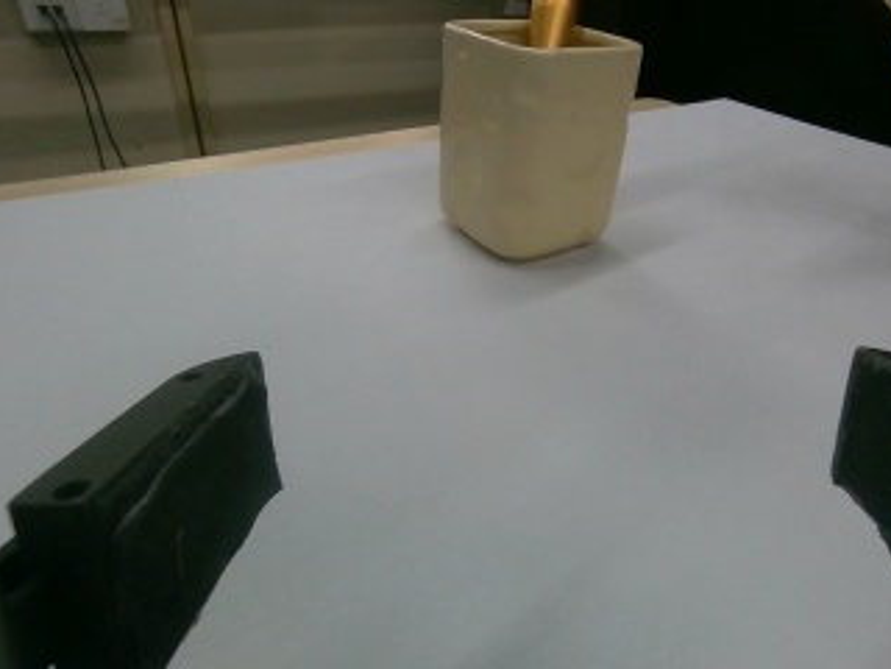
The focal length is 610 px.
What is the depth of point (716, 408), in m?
0.243
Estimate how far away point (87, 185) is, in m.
0.429
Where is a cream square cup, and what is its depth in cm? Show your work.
Location: (535, 104)
Endpoints: (516, 258), (541, 51)
Size in the image = √((541 - 516)² + (258 - 51)²) = 209 px
Real size ≈ 10.1 cm
Distance = focal length × real size / size in the image = 610 × 10.1 / 209 = 29.5 cm
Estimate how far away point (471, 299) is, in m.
0.296
